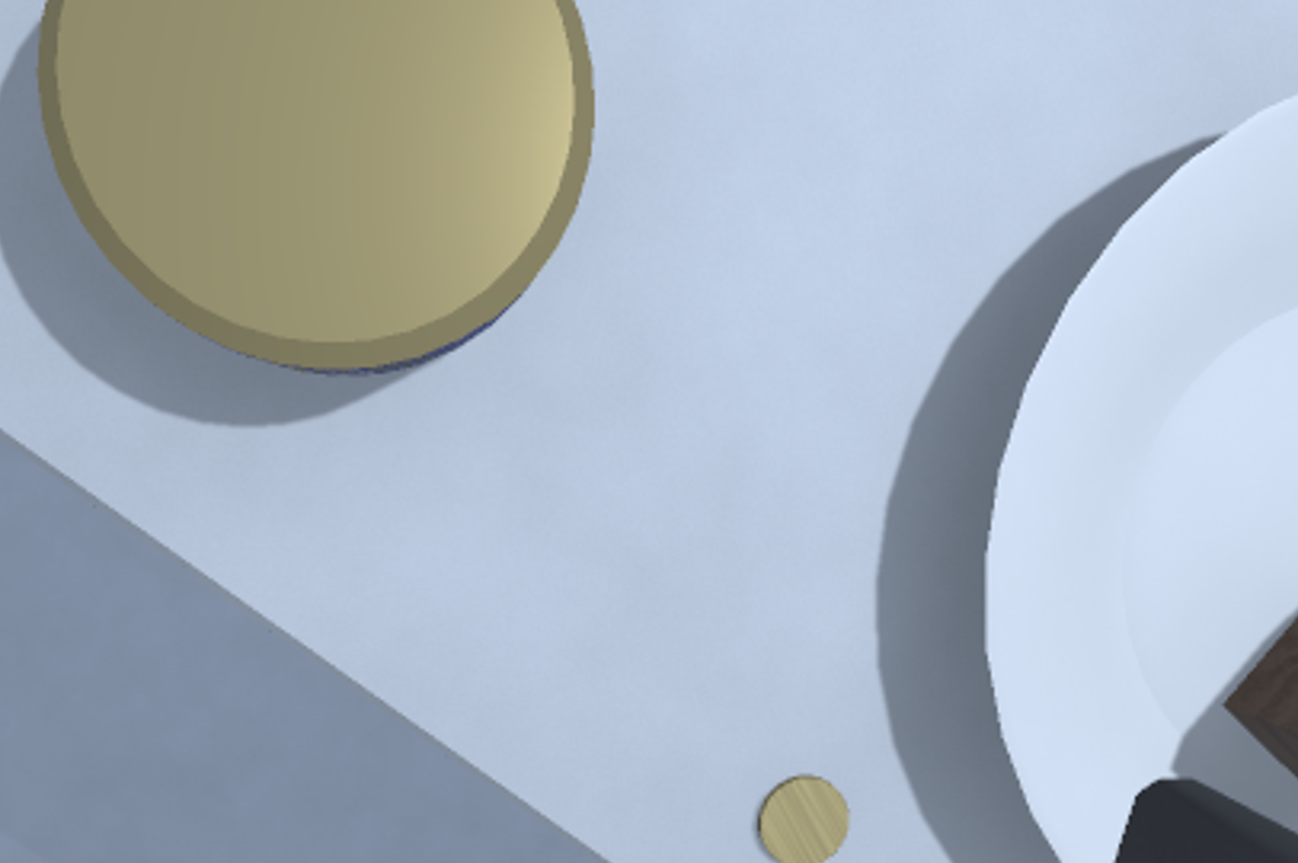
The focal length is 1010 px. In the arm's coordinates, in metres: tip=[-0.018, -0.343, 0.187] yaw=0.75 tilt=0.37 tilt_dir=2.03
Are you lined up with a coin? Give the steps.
Coin: pixel (804, 819)
Going straight down, the gripper lands at: (480, 604)
Gap right in the picture ≈ 0.067 m
Gap up in the picture ≈ -0.048 m
Picture right, in the arm's axes = (cos(yaw), sin(yaw)) = (cos(0.75), sin(0.75)) = (0.732, 0.682)
Picture up, in the arm's axes = (-sin(yaw), cos(yaw)) = (-0.682, 0.732)
Move = gap right × picture right + gap up × picture up = 0.067 × (0.732, 0.682) + (-0.048) × (-0.682, 0.732) = (0.082, 0.011) m
Target = tip + move = (-0.018, -0.343) + (0.082, 0.011) = (0.064, -0.332) m
Length of the move = √(0.082² + 0.011²) = 0.083 m
Lined up (within 0.02 m)? 0.083 ≥ 0.02, so no
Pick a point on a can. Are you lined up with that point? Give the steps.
Can: pixel (318, 119)
Going straight down, the gripper lands at: (480, 604)
Gap right in the picture ≈ -0.026 m
Gap up in the picture ≈ 0.083 m
Picture right, in the arm's axes = (cos(yaw), sin(yaw)) = (cos(0.75), sin(0.75)) = (0.732, 0.682)
Picture up, in the arm's axes = (-sin(yaw), cos(yaw)) = (-0.682, 0.732)
Move = gap right × picture right + gap up × picture up = -0.026 × (0.732, 0.682) + 0.083 × (-0.682, 0.732) = (-0.076, 0.043) m
Target = tip + move = (-0.018, -0.343) + (-0.076, 0.043) = (-0.094, -0.300) m
Length of the move = √((-0.076)² + 0.043²) = 0.087 m
Lined up (within 0.02 m)? 0.087 ≥ 0.02, so no
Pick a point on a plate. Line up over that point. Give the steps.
Plate: pixel (1200, 477)
Going straight down, the gripper lands at: (480, 604)
Gap right in the picture ≈ 0.154 m
Gap up in the picture ≈ 0.025 m
Picture right, in the arm's axes = (cos(yaw), sin(yaw)) = (cos(0.75), sin(0.75)) = (0.732, 0.682)
Picture up, in the arm's axes = (-sin(yaw), cos(yaw)) = (-0.682, 0.732)
Move = gap right × picture right + gap up × picture up = 0.154 × (0.732, 0.682) + 0.025 × (-0.682, 0.732) = (0.096, 0.123) m
Target = tip + move = (-0.018, -0.343) + (0.096, 0.123) = (0.078, -0.220) m
Length of the move = √(0.096² + 0.123²) = 0.156 m
Lined up already (within 0.02 m)? 0.156 ≥ 0.02, so no
